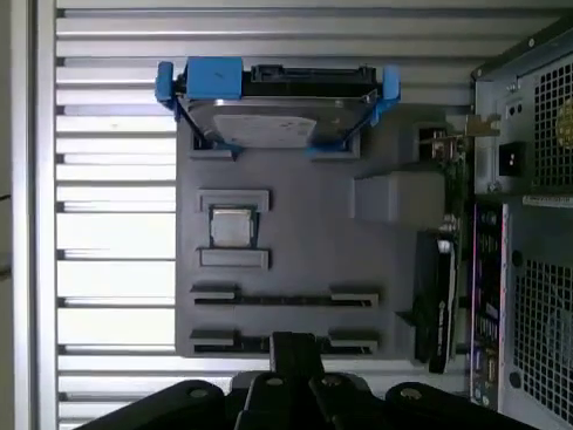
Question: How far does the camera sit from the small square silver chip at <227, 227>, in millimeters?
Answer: That's 363 millimeters.

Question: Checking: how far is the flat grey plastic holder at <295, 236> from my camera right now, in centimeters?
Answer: 37.4 centimeters, roughly.

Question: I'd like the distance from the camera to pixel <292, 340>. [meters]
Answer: The camera is 0.152 meters from pixel <292, 340>.

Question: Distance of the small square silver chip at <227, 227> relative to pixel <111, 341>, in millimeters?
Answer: approx 137 millimeters

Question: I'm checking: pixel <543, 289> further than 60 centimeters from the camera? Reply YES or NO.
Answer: NO

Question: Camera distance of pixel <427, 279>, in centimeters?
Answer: 32.8 centimeters or so.

